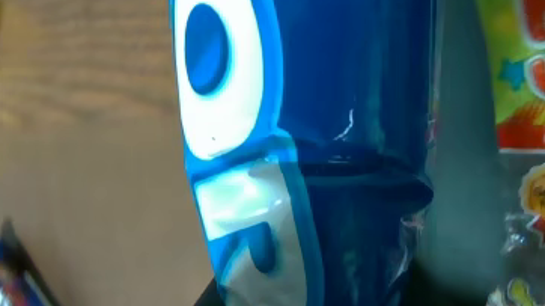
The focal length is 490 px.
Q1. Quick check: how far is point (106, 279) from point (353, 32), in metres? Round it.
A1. around 0.33 metres

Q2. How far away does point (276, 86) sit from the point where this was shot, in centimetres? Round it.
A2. around 6 centimetres

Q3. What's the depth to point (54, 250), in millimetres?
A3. around 380 millimetres

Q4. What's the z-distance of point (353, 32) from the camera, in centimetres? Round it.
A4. around 6 centimetres

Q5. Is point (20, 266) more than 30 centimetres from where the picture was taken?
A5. yes

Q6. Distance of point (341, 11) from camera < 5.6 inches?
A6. yes

